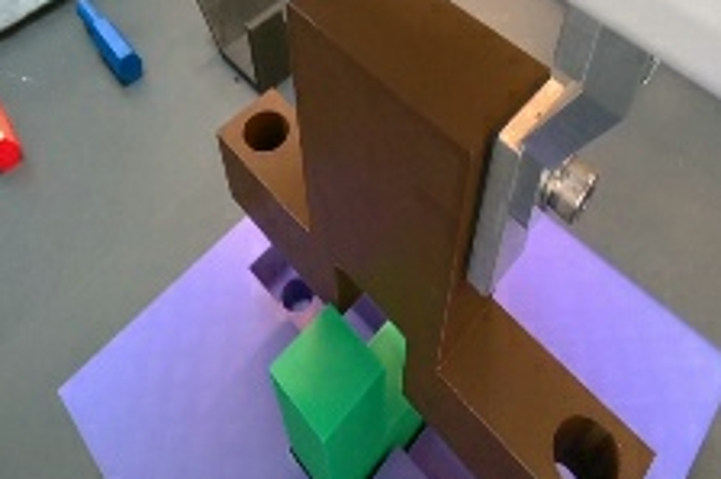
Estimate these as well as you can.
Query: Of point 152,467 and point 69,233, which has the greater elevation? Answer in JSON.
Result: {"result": "point 152,467"}
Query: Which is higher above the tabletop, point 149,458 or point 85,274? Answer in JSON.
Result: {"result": "point 149,458"}
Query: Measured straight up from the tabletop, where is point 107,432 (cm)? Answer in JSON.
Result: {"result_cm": 5.4}
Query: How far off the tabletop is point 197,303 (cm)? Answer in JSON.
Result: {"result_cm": 5.4}
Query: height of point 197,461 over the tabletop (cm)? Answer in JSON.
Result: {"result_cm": 5.4}
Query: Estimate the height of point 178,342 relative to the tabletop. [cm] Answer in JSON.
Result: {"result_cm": 5.4}
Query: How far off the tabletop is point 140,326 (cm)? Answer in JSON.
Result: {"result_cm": 5.4}
